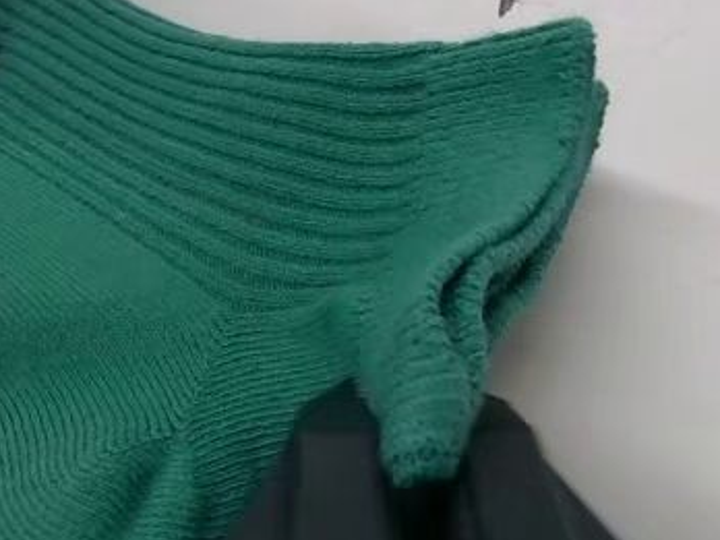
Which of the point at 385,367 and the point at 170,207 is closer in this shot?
the point at 385,367

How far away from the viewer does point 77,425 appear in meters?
0.103

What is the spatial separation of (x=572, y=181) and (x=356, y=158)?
3.0 centimetres

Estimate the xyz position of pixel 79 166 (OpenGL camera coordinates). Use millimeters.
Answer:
(-47, 17, -133)

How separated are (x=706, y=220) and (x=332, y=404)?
0.221ft

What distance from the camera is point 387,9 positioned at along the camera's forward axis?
0.476 feet

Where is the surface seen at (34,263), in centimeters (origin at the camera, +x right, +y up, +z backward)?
(-5.1, 0.1, -12.3)

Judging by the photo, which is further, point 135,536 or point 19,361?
point 19,361

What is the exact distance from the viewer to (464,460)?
2.67 inches

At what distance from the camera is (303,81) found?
122 millimetres

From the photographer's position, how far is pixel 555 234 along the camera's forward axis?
10.8cm

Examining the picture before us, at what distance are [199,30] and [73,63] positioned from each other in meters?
0.023

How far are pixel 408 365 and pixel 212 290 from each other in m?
0.050

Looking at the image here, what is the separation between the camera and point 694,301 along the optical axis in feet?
0.359

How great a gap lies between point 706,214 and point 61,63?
108 millimetres

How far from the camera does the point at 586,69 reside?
114 mm

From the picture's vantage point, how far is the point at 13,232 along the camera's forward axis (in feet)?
0.421

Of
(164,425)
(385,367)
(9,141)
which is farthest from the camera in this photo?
(9,141)

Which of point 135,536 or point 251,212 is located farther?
point 251,212

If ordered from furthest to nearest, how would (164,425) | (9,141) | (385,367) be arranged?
(9,141) → (164,425) → (385,367)

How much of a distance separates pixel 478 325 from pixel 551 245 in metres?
0.030

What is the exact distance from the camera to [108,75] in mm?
138

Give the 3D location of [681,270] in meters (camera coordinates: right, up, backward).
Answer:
(0.043, 0.000, -0.111)
